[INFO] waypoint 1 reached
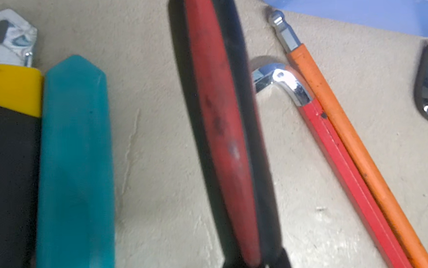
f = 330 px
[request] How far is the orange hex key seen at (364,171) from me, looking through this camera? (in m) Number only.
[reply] 0.180
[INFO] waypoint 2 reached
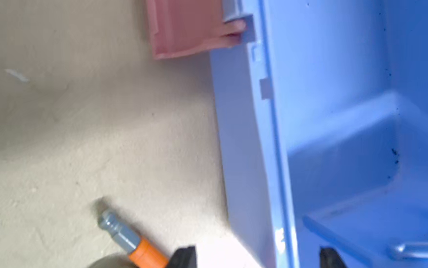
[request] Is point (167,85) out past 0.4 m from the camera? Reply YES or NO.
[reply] NO
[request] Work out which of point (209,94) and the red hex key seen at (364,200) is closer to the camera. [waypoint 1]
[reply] point (209,94)
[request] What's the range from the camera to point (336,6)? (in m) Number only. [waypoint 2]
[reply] 0.190
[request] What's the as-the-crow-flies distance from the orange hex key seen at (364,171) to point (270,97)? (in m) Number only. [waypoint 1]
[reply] 0.066
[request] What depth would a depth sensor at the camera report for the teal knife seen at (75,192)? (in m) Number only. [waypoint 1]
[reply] 0.149
